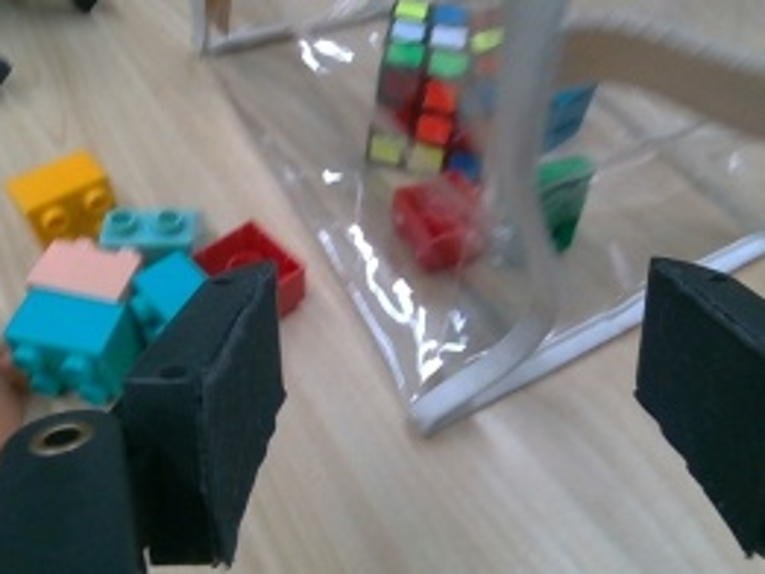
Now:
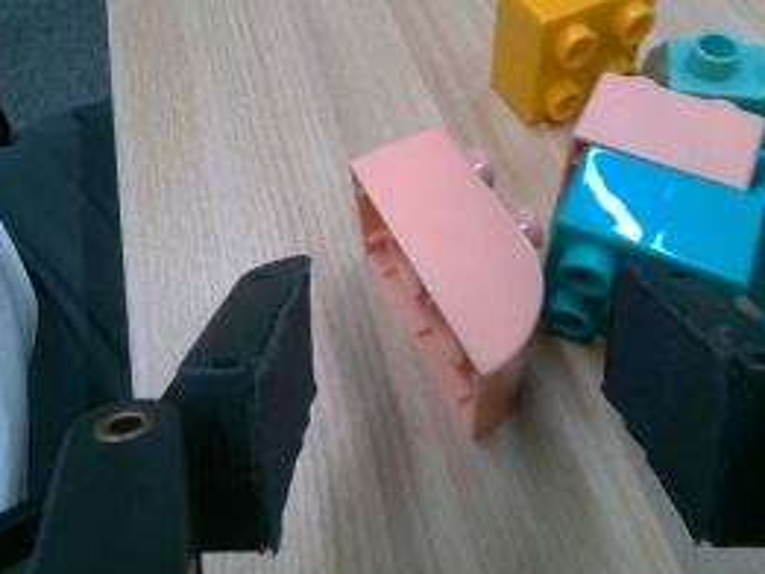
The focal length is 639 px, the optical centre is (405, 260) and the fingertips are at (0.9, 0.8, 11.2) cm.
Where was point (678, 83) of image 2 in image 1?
[103, 240]
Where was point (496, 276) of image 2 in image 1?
out of view
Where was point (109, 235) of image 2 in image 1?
out of view
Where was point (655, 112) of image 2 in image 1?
[76, 262]
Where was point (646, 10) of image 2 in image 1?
[103, 192]
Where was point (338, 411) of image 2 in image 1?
out of view
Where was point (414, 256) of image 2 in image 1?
out of view
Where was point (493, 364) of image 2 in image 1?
out of view
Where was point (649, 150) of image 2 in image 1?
[64, 286]
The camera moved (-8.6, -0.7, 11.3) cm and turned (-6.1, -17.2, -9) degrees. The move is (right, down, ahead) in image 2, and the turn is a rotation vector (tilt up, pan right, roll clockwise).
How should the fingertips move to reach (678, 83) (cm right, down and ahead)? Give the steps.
In image 1: (103, 240)
Lens distortion: small
Without the rotation = (103, 240) rotated by (6.1, 17.2, 9) degrees = (323, 147)
Disparity in x = 323 - 678 = -355 px
Pixels from centre = 323 - 405 = -82 px
Depth = (focal length * move right - pixels from centre * move ahead) / disparity = (639 * (-8.6) - (-82) * 11.3) / (-355) = (-5495.4 - (-926.6)) / (-355) = -4568.8 / (-355) = 12.9 cm
Right of the camera = (x - centre x) * depth / focal length = (678 - 405) * 12.9 / 639 = 5.5 cm
Down from the camera = (y - centre y) * depth / focal length = (83 - 260) * 12.9 / 639 = -3.6 cm
Offset = (right, down, depth) - fingertips = (5.5, -3.6, 12.9) - (0.9, 0.8, 11.2) = (4.6, -4.4, 1.7) cm
Between the fingers? no
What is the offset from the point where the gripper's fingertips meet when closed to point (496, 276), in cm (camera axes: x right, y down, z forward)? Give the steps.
In image 1: out of view, so can't triangulate
Depth: about 10.1 cm
Right of the camera = (x - centre x) * depth / focal length = (496 - 405) * 10.1 / 639 = 1.4 cm
Down from the camera = (y - centre y) * depth / focal length = (276 - 260) * 10.1 / 639 = 0.3 cm
Offset = (right, down, depth) - fingertips = (1.4, 0.3, 10.1) - (0.9, 0.8, 11.2) = (0.5, -0.5, -1.1) cm
Between the fingers? yes
